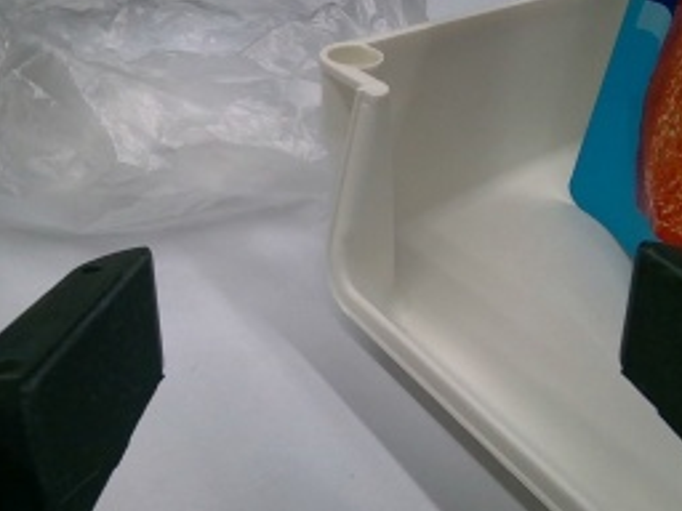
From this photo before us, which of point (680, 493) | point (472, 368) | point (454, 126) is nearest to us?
point (680, 493)

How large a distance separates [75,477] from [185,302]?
0.136 metres

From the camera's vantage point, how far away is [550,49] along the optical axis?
23.3 cm

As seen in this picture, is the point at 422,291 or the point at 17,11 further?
the point at 17,11

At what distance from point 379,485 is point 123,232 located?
5.47 inches

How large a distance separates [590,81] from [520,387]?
0.525 ft

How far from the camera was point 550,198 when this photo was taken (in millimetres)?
254

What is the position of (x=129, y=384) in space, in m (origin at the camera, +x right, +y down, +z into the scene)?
(-0.030, 0.018, 0.084)

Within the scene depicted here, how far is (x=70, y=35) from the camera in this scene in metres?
0.340

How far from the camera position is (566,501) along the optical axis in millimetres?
132

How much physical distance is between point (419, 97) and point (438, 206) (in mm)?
54

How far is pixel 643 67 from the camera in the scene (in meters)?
0.200

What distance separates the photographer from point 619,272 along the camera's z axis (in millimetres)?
220

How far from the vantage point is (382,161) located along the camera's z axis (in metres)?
0.163

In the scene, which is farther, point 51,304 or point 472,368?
point 472,368

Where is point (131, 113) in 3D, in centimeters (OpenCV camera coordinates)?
(-7.1, -4.8, 19.4)

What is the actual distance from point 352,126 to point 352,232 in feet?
0.104

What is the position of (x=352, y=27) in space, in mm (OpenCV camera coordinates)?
(5, -92, 231)

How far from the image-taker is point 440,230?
0.234 metres

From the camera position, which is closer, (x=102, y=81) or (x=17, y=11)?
(x=102, y=81)

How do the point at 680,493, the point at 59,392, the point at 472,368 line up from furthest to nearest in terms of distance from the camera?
the point at 472,368 > the point at 680,493 > the point at 59,392

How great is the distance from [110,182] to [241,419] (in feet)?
0.303

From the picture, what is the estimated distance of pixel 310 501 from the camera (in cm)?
15.2
